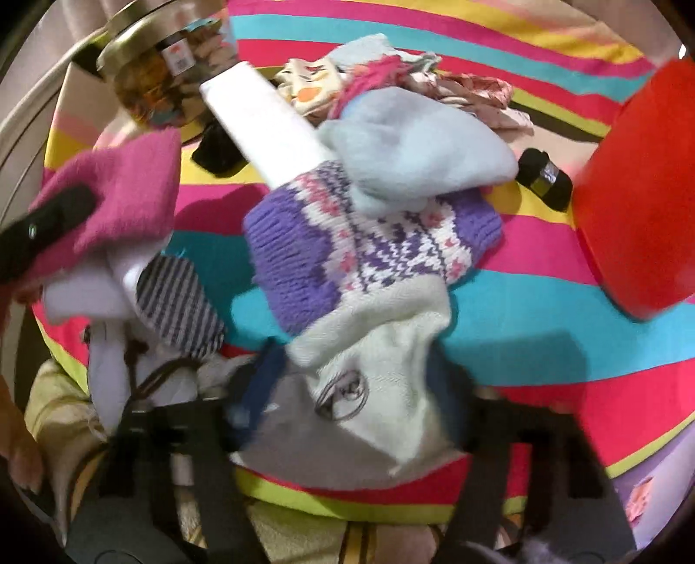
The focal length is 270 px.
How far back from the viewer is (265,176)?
0.134 meters

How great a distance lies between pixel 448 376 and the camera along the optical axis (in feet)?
0.276

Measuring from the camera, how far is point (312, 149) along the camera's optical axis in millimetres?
125

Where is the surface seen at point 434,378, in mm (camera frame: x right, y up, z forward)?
(31, -40, 91)

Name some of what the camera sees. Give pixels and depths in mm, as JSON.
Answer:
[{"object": "cream hat", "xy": [382, 347], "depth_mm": 111}]

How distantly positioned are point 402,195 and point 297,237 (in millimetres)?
44

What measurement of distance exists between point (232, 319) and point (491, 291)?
141 millimetres

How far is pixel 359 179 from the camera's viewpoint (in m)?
0.096

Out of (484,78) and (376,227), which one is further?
(484,78)

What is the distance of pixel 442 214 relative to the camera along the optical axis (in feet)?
0.382

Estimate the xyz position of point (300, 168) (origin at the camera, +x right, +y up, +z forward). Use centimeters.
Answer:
(-2.5, 5.0, 12.3)

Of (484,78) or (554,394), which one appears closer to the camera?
(554,394)

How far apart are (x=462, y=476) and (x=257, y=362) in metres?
0.112

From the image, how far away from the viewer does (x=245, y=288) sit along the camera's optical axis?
0.460 feet

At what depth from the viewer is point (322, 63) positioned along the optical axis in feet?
0.632

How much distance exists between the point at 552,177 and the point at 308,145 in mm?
161

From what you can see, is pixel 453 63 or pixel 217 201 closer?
pixel 217 201

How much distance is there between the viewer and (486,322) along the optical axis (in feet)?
0.407
